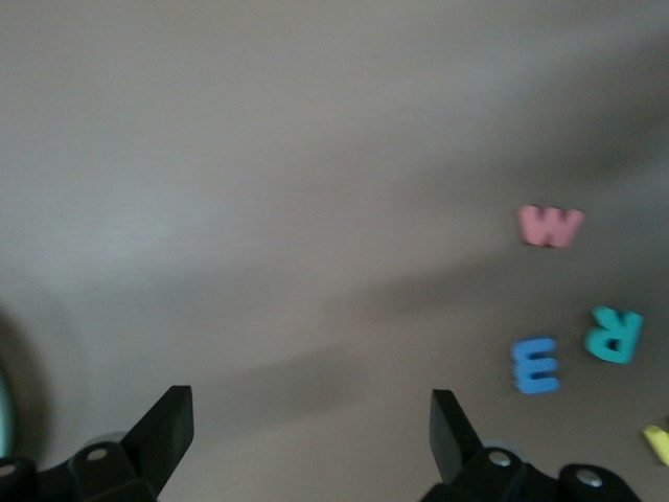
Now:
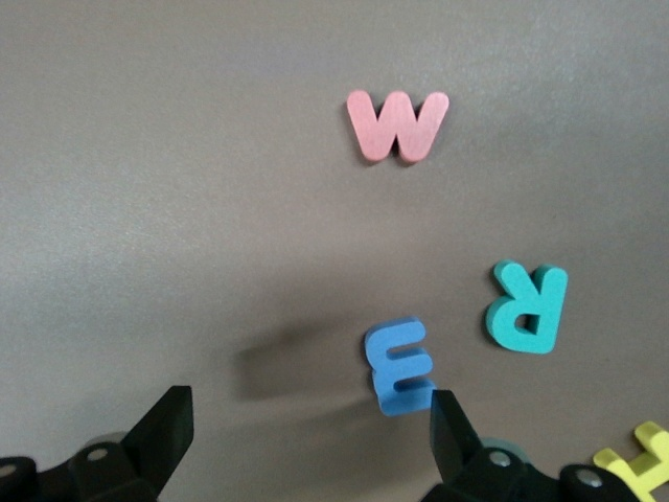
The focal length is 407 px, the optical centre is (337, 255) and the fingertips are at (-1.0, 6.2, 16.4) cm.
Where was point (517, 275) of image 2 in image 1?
[608, 315]
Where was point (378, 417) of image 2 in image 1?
[519, 394]
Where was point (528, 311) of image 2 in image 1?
[614, 337]
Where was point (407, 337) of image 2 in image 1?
[541, 347]
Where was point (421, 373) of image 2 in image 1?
[548, 369]
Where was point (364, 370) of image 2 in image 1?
[512, 365]
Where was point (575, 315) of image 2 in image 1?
[644, 342]
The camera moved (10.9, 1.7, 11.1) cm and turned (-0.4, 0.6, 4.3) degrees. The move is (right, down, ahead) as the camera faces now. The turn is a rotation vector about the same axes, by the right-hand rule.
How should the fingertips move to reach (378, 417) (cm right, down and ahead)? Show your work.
In image 1: (519, 394)
Lens distortion: small
With the camera's turn undone = (519, 394) rotated by (0.4, -0.6, -4.3) degrees = (523, 376)
Disparity in x = 523 - 378 = 145 px
Pixels from centre = 523 - 337 = 186 px
Depth = (focal length × move right - pixels from centre × move ahead) / disparity = (407 × 10.9 - 186 × 11.1) / 145 = (4436.3 - 2064.6) / 145 = 2371.7 / 145 = 16.4 cm
Right of the camera = (x - centre x) × depth / focal length = (378 - 337) × 16.4 / 407 = 1.7 cm
Down from the camera = (y - centre y) × depth / focal length = (417 - 255) × 16.4 / 407 = 6.5 cm
From the fingertips = (right, down, depth) - fingertips = (1.7, 6.5, 16.4) - (-1.0, 6.2, 16.4) = (2.7, 0.3, 0.0) cm
Would the fingertips close on that exact spot? maybe
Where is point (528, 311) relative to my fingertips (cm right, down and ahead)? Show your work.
In image 1: (614, 337)
Lens distortion: small
With the camera's turn undone = (614, 337) rotated by (0.4, -0.6, -4.3) degrees = (613, 313)
Disparity in x = 613 - 528 = 85 px
Pixels from centre = 613 - 337 = 276 px
Depth = (focal length × move right - pixels from centre × move ahead) / disparity = (407 × 10.9 - 276 × 11.1) / 85 = (4436.3 - 3063.6) / 85 = 1372.7 / 85 = 16.1 cm
Right of the camera = (x - centre x) × depth / focal length = (528 - 337) × 16.1 / 407 = 7.6 cm
Down from the camera = (y - centre y) × depth / focal length = (311 - 255) × 16.1 / 407 = 2.2 cm
From the fingertips = (right, down, depth) - fingertips = (7.6, 2.2, 16.1) - (-1.0, 6.2, 16.4) = (8.6, -4.0, -0.3) cm
Would the fingertips close on that exact spot? no
